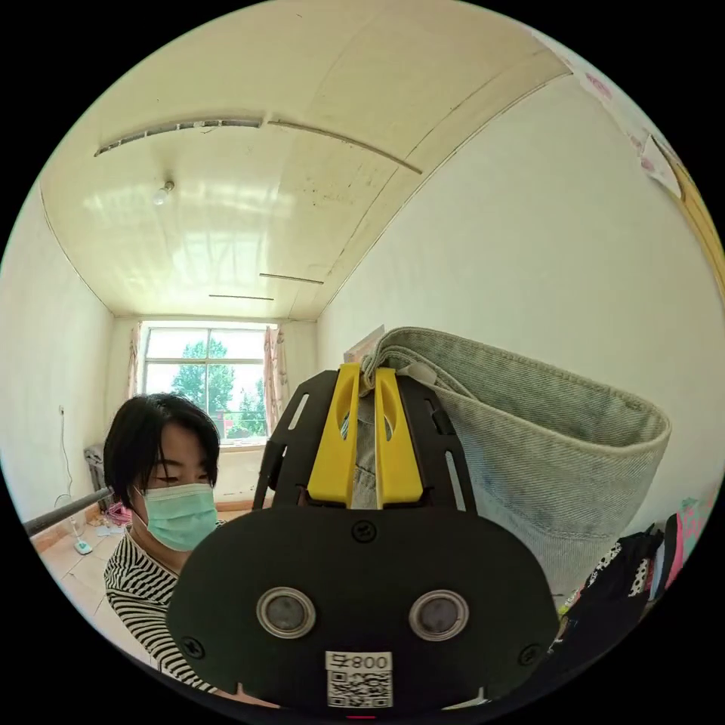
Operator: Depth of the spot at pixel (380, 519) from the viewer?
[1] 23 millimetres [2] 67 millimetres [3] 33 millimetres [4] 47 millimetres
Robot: [4]
